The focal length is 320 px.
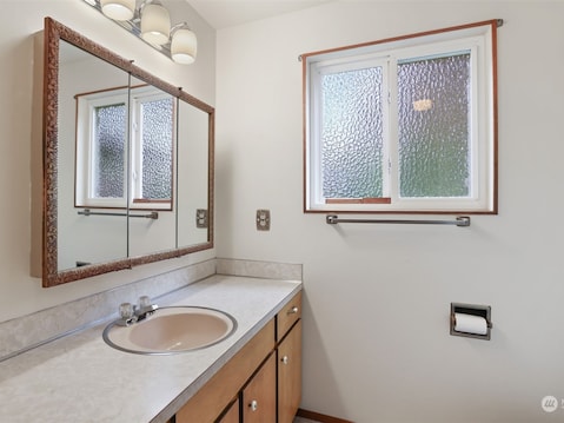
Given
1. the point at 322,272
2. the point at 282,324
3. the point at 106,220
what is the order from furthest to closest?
the point at 322,272, the point at 282,324, the point at 106,220

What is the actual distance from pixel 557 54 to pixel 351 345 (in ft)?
5.50

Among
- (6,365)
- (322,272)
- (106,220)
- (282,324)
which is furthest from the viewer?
(322,272)

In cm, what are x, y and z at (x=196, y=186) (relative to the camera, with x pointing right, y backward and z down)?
(-50, -180, -14)

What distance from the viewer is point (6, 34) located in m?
0.85

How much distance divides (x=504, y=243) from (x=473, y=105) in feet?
2.25

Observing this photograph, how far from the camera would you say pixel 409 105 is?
1.83 metres

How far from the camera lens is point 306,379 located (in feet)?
6.31

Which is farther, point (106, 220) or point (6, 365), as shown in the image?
point (106, 220)

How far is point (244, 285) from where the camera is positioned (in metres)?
1.78

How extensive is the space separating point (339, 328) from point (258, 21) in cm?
188

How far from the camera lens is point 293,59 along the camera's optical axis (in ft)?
6.32

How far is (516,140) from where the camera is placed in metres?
1.63

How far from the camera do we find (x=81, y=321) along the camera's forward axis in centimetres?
109

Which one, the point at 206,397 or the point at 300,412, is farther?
the point at 300,412

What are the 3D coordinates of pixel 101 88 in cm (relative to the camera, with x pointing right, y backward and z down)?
(-69, -116, -47)

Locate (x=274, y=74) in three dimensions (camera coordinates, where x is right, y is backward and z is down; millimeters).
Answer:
(-53, -1953, -819)

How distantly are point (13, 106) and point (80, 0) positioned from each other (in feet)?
1.64

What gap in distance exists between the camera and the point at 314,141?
1.97 meters

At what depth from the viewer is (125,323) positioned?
45.6 inches

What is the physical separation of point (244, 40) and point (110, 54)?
3.45 ft

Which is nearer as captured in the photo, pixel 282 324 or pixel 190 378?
pixel 190 378

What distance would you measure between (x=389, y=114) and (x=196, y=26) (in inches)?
47.7
